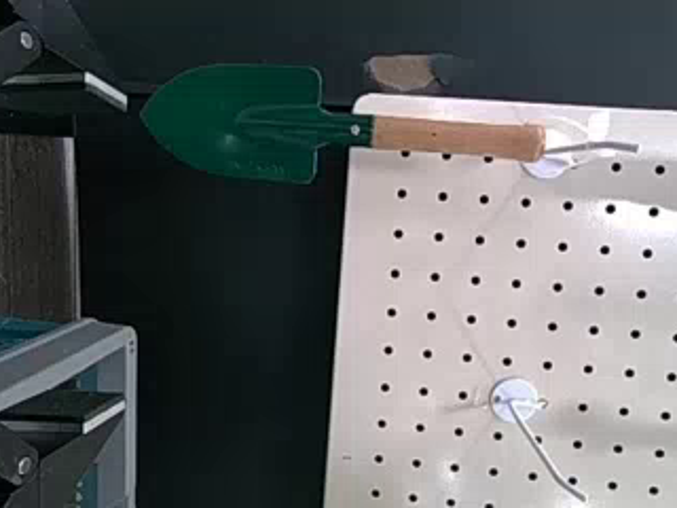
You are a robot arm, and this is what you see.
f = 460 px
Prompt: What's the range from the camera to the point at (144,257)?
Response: Its depth is about 416 mm.

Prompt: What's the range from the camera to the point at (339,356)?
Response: Its depth is about 353 mm.

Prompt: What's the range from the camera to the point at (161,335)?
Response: Its depth is about 425 mm.

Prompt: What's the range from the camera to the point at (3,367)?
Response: Its depth is about 200 mm.

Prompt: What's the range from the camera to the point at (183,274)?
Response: Its depth is about 413 mm.

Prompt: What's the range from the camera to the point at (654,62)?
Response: Its depth is about 368 mm.

